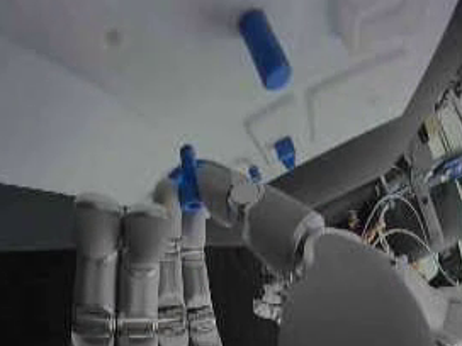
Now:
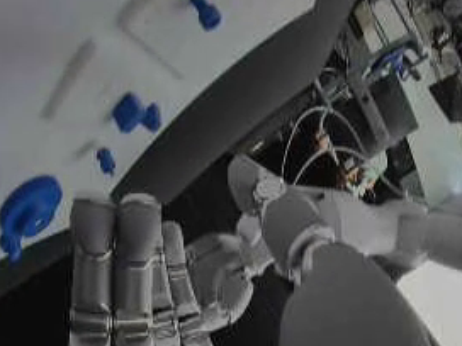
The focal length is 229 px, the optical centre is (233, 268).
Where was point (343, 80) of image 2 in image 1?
[407, 180]
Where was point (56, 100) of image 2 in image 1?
[256, 115]
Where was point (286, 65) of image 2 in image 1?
[371, 154]
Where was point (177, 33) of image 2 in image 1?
[327, 109]
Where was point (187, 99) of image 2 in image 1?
[306, 157]
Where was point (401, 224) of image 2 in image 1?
[450, 308]
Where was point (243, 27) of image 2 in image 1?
[357, 119]
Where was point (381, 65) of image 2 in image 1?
[442, 170]
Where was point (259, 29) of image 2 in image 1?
[365, 122]
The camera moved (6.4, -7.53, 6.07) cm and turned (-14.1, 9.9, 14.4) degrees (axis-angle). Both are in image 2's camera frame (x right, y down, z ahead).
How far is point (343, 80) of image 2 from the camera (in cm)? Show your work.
Match in image 1: (407, 180)
Lens distortion: too large to triangulate
Depth ≈ 89.5 cm
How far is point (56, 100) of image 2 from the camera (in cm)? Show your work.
Match in image 1: (256, 115)
Lens distortion: too large to triangulate
Depth ≈ 10.1 cm
